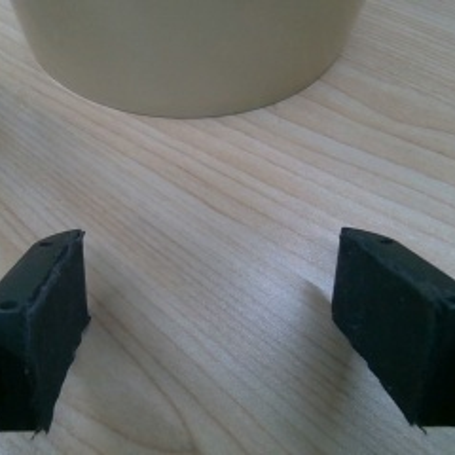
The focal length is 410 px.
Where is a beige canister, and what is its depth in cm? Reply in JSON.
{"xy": [160, 57], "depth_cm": 12.0}
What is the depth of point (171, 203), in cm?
12.3
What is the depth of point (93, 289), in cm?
10.9
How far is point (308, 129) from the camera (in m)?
0.137
